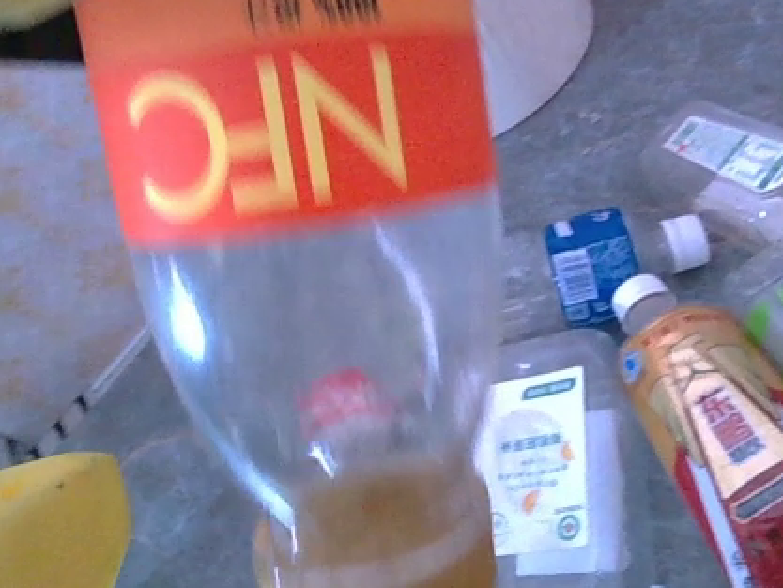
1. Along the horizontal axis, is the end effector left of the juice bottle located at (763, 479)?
yes
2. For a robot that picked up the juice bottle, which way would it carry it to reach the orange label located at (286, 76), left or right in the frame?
left
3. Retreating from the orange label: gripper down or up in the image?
down
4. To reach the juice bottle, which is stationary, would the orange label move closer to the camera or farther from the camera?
farther
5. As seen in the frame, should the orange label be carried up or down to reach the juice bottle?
down
